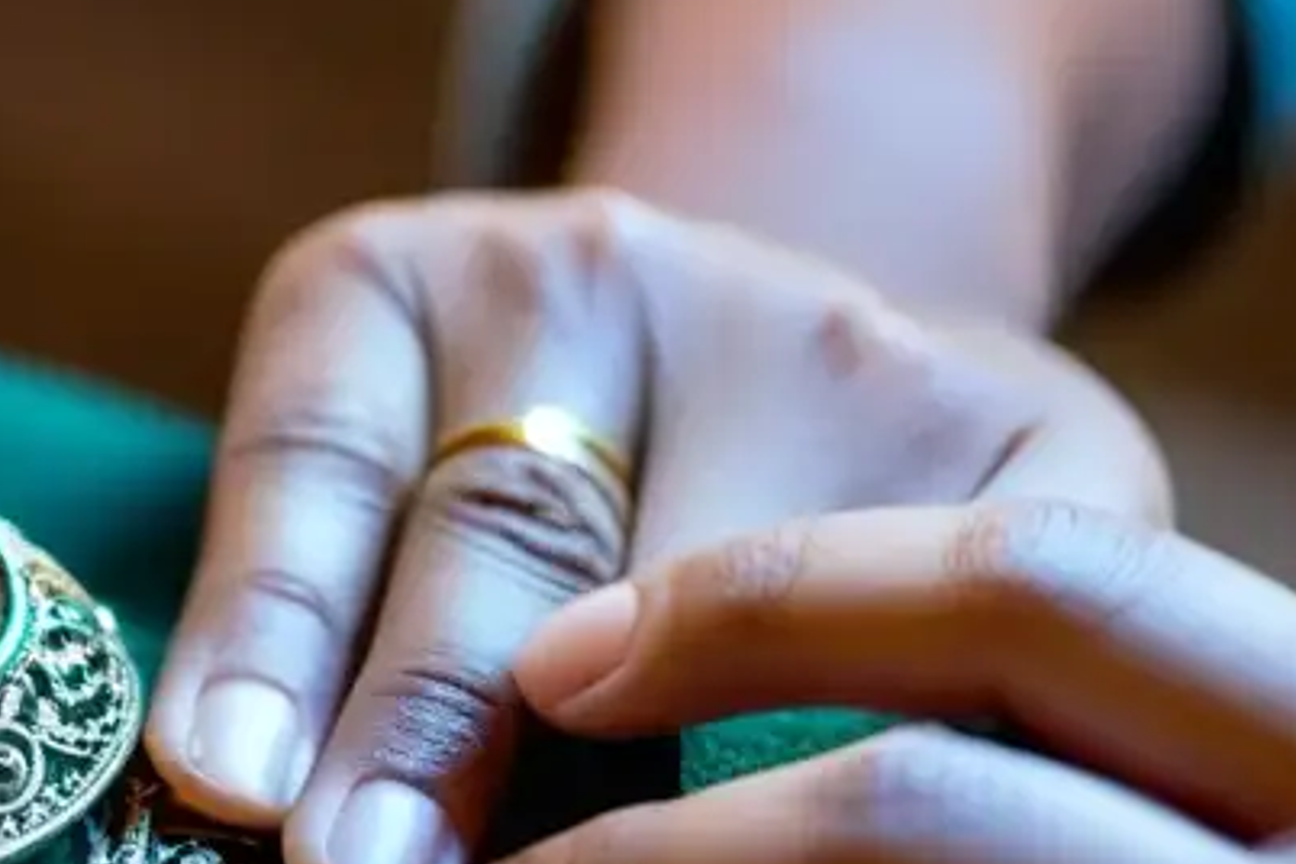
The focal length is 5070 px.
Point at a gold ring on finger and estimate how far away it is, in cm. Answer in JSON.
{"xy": [549, 446], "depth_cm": 53.4}
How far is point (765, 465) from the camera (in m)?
0.534
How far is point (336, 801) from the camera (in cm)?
49.9
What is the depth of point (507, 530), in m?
0.524
